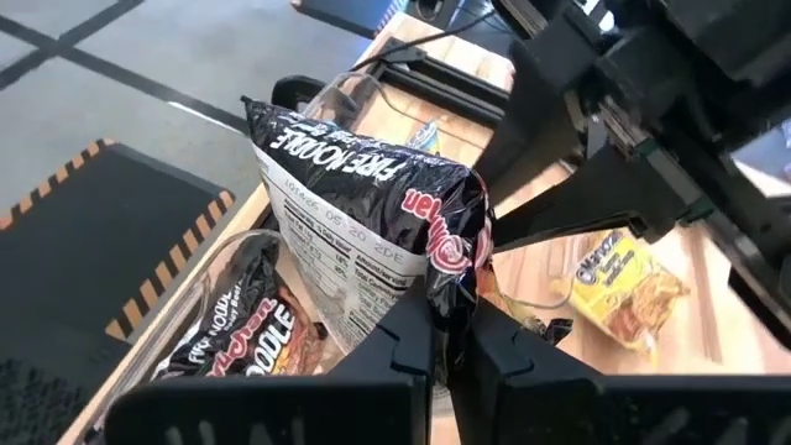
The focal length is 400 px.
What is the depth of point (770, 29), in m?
0.100
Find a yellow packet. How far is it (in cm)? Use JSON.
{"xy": [624, 289], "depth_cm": 40.6}
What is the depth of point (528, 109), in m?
0.142
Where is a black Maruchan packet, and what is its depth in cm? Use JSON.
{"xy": [380, 205], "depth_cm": 11.0}
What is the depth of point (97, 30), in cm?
155.0
